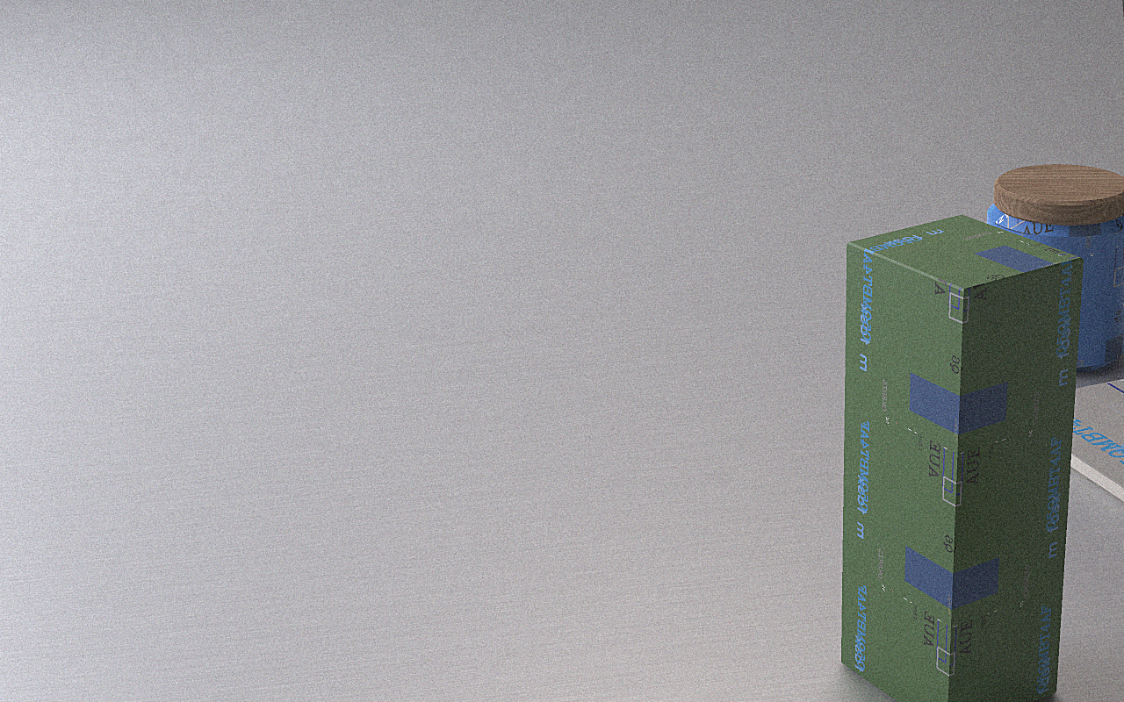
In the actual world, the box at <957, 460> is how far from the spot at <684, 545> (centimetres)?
24.1 cm
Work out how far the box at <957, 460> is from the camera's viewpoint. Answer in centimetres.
73.7 cm
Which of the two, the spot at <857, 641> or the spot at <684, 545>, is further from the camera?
The spot at <684, 545>
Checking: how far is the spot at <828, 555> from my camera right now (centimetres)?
93.7 cm
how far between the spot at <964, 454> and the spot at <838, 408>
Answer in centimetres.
36.5 cm
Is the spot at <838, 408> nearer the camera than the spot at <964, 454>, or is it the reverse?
The spot at <964, 454>
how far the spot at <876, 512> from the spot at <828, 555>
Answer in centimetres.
14.8 cm
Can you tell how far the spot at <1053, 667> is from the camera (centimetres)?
80.5 cm
